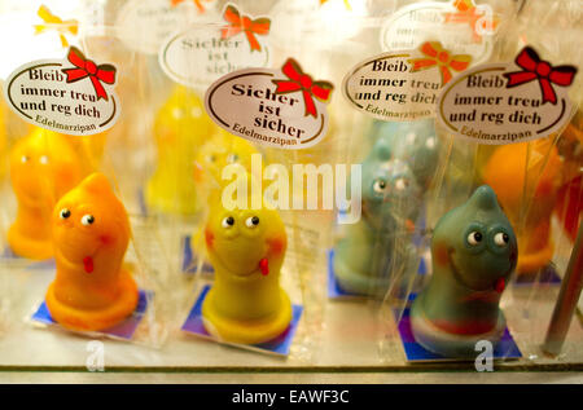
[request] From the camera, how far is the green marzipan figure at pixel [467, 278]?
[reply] About 34.9 cm from the camera.
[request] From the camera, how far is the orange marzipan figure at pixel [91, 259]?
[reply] About 36.0 cm from the camera.
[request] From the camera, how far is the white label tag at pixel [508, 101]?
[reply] About 33.3 cm from the camera.
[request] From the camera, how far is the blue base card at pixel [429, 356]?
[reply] About 36.5 cm from the camera.
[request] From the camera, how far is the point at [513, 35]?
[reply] About 36.3 cm from the camera.
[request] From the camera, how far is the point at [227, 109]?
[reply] About 33.9 cm from the camera.
